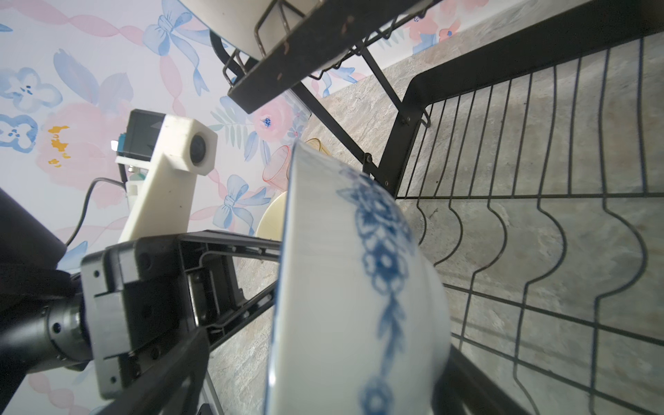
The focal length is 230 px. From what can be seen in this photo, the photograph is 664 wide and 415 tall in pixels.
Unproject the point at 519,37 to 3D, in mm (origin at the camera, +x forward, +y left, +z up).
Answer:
(247, -218, 170)

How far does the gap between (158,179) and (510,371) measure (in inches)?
11.24

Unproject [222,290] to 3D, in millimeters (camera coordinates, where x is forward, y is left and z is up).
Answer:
(150, 58, -50)

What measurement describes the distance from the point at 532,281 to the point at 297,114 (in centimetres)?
70.5

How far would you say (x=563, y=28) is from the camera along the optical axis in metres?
0.23

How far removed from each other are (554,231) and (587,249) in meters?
0.02

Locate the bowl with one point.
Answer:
(342, 287)

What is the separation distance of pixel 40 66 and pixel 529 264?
30.17 inches

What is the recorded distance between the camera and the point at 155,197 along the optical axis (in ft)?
0.48

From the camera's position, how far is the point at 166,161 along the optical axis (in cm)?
14.7

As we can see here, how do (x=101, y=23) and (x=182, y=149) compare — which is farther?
(x=101, y=23)

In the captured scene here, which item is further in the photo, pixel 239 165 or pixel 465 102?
pixel 239 165

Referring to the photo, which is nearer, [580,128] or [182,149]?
[182,149]

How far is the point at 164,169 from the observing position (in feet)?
0.48

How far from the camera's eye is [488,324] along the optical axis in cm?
20.3

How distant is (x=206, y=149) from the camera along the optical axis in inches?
6.42

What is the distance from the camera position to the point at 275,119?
28.27 inches

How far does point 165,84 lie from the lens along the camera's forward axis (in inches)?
21.23
